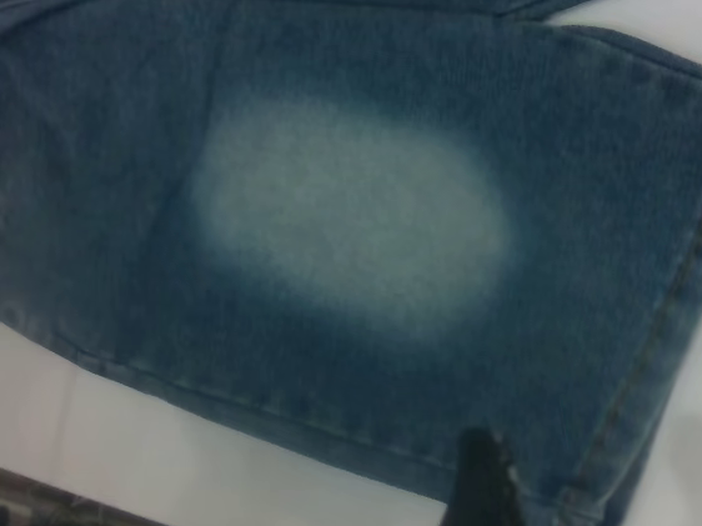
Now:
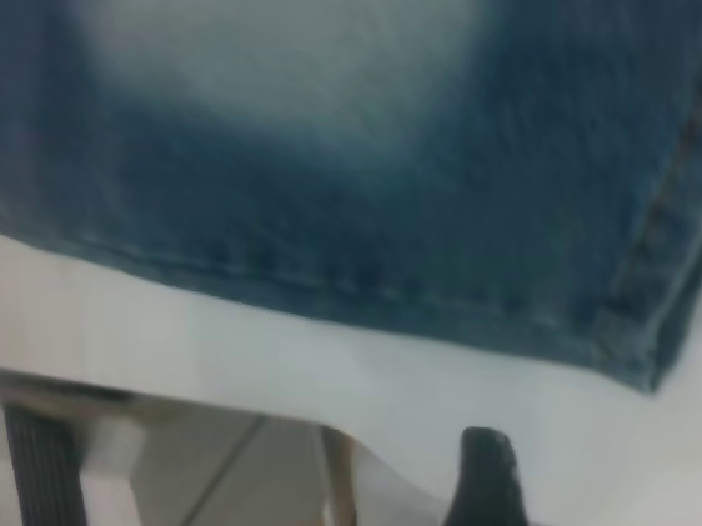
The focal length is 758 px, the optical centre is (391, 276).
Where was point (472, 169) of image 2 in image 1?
[483, 363]
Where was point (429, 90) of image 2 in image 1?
[460, 302]
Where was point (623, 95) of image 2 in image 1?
[599, 331]
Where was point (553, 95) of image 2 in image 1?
[550, 322]
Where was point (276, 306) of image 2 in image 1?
[298, 447]
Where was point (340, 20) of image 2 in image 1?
[404, 243]
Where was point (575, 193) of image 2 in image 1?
[556, 393]
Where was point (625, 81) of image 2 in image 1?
[601, 322]
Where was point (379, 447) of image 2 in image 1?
out of view
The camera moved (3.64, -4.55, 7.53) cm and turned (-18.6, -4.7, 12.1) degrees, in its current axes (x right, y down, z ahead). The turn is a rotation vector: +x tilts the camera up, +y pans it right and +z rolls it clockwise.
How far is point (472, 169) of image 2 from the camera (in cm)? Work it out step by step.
Same point in image 1: (483, 363)
Lens distortion: small
With the camera's turn undone = (483, 363) rotated by (18.6, 4.7, -12.1) degrees = (540, 86)
Parallax in y = 86 - 169 = -83 px
Pixels from centre = 86 - 276 = -190 px
Depth = (focal length × move down - pixels from centre × move ahead) / parallax = (758 × (-4.55) - (-190) × 7.53) / (-83) = (-3448.9 - (-1430.7)) / (-83) = -2018.2 / (-83) = 24.3 cm
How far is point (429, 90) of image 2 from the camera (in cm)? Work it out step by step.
Same point in image 1: (460, 302)
Lens distortion: small
With the camera's turn undone = (460, 302) rotated by (18.6, 4.7, -12.1) degrees = (505, 27)
Parallax in x = 505 - 429 = 76 px
Pixels from centre = 505 - 391 = 114 px
Depth = (focal length × move right - pixels from centre × move ahead) / parallax = (758 × 3.64 - 114 × 7.53) / 76 = (2759.12 - 858.42) / 76 = 1900.7 / 76 = 25.0 cm
